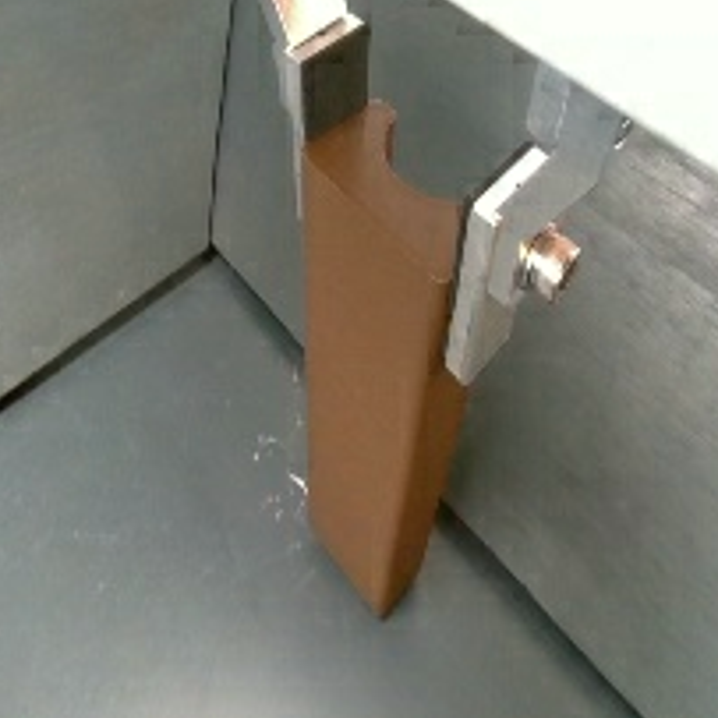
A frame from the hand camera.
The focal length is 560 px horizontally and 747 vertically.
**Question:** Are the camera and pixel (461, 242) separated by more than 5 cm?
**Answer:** Yes.

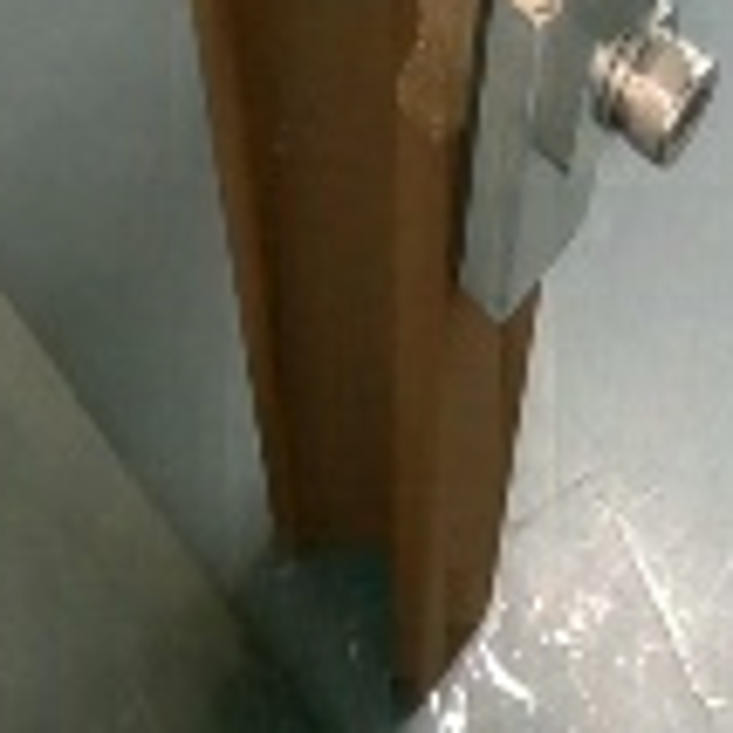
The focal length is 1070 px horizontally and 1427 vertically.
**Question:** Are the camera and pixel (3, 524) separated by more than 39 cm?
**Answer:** No.

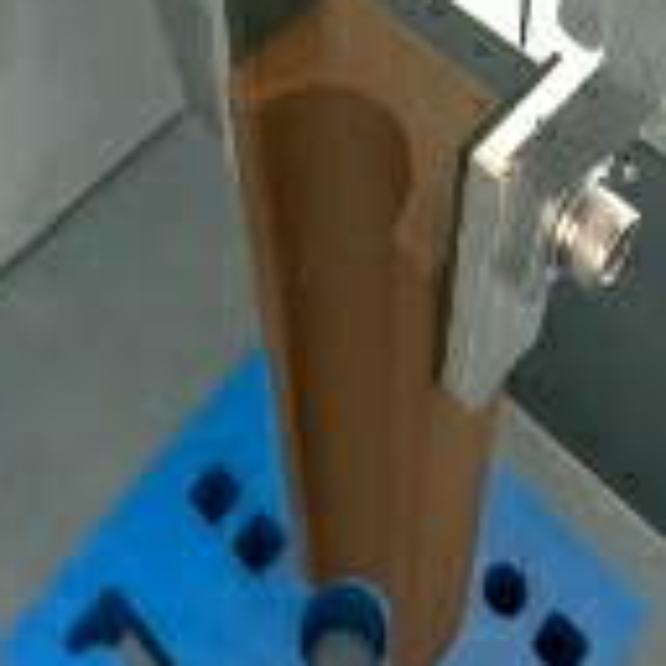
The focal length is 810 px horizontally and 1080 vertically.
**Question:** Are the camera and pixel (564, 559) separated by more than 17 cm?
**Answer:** Yes.

